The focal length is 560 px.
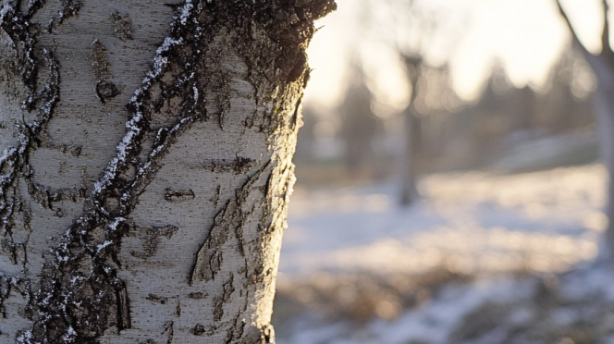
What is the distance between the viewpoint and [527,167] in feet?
82.8

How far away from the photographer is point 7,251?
770 millimetres

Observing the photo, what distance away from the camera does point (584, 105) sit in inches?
1589

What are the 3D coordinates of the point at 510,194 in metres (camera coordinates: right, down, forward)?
(5.60, 0.65, 15.95)

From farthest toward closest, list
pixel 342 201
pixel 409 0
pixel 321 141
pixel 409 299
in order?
pixel 321 141
pixel 342 201
pixel 409 0
pixel 409 299

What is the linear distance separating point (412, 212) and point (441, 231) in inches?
125

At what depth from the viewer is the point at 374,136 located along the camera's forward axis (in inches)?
1640

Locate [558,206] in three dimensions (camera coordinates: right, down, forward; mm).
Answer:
(5551, 789, 12890)

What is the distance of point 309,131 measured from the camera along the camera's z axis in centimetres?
4682

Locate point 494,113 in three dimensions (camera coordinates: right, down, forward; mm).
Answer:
(14171, -4413, 44202)

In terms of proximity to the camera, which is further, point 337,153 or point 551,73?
point 337,153

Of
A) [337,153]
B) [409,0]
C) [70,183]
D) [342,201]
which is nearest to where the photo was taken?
[70,183]

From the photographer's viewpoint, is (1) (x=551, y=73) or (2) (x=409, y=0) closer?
(2) (x=409, y=0)

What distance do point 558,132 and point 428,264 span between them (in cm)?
3345

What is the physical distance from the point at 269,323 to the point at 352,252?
8.12 m

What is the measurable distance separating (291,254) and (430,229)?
3.48 meters

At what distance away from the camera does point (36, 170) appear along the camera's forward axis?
0.76 metres

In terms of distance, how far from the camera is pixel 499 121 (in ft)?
133

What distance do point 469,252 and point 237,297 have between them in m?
8.04

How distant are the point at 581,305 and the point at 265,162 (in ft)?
16.0

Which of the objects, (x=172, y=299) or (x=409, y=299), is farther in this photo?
(x=409, y=299)

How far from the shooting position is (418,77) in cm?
1530

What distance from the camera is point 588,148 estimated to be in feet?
88.5
